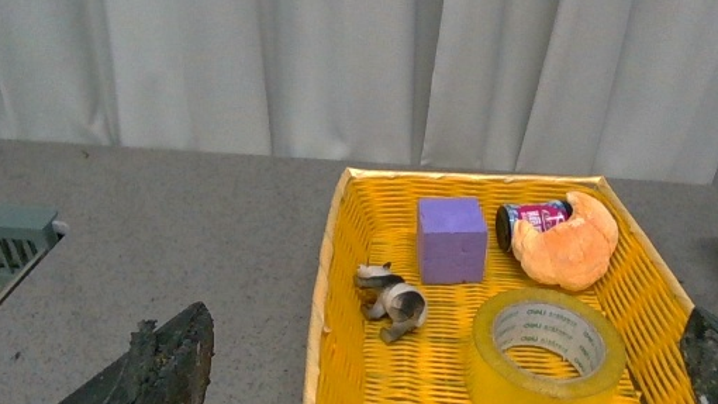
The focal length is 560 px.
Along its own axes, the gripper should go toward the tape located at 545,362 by 12 cm to the right and 26 cm down.
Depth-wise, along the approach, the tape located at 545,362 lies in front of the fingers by 26 cm.
